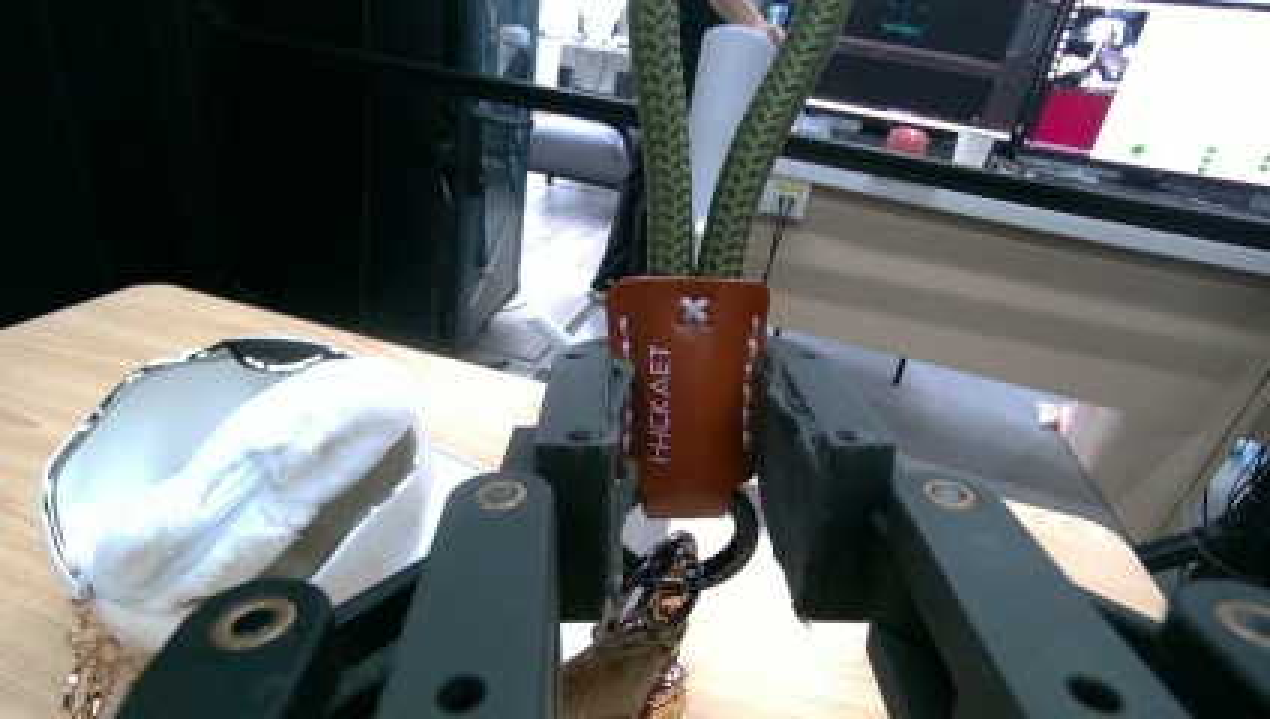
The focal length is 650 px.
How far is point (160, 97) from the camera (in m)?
1.213
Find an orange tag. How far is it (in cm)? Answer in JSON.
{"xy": [684, 322], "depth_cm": 9.1}
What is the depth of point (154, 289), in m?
0.555
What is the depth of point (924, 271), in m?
1.418
